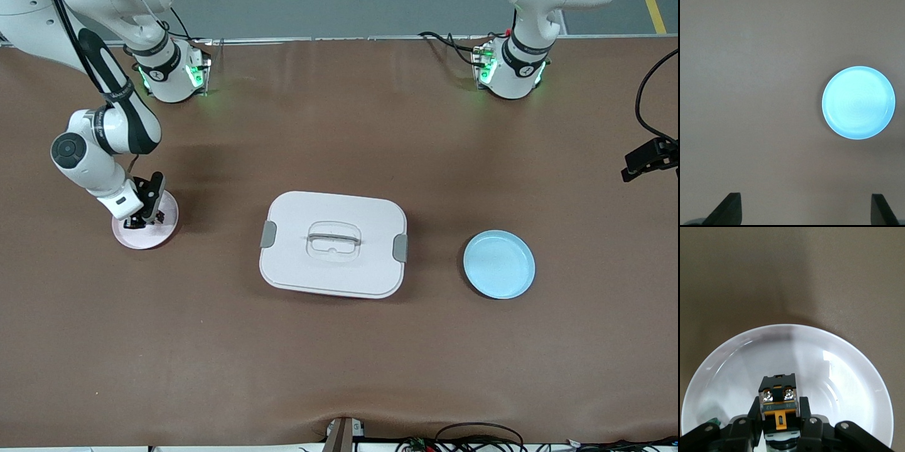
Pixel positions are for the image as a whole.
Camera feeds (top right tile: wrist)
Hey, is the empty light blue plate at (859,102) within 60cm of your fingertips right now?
yes
